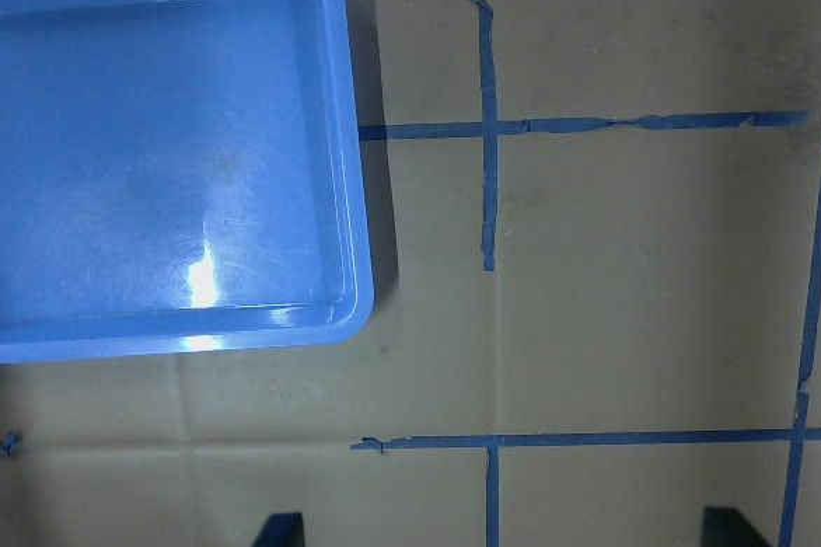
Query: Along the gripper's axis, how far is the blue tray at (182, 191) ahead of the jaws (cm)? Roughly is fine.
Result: ~32 cm.
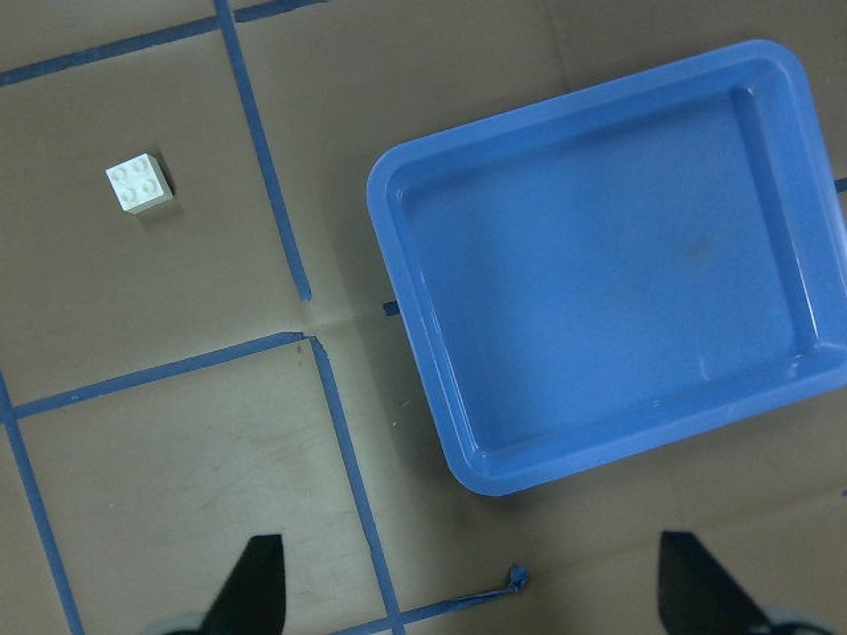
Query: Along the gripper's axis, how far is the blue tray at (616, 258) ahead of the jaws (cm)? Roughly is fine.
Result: ~33 cm.
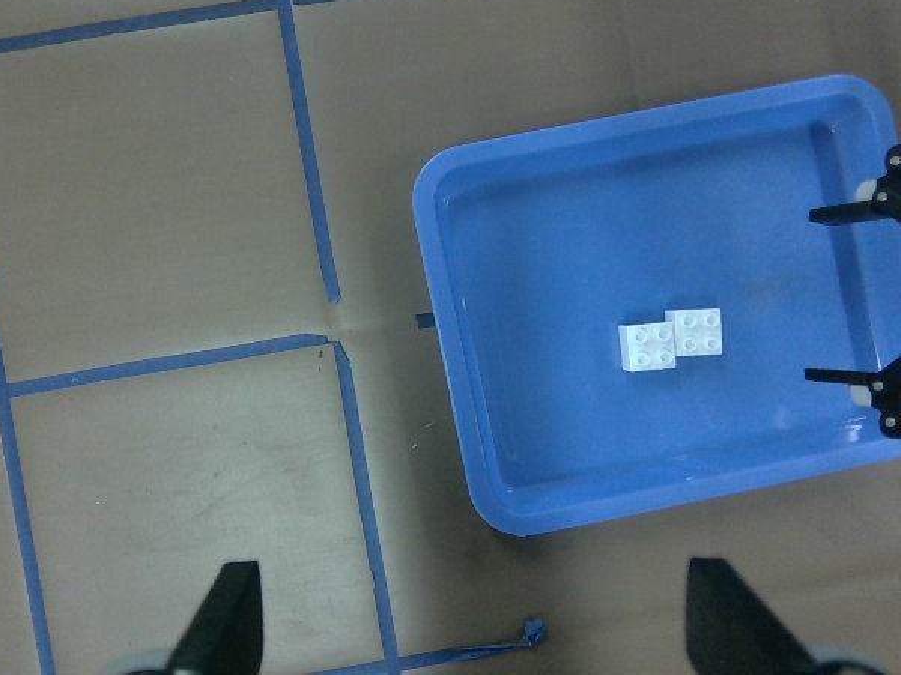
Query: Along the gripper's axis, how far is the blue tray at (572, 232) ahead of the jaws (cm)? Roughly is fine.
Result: ~35 cm.
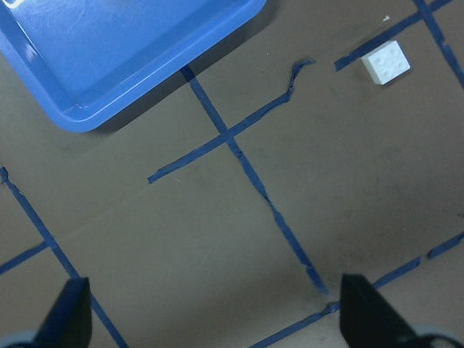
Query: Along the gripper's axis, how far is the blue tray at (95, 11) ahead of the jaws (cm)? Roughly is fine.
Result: ~29 cm.
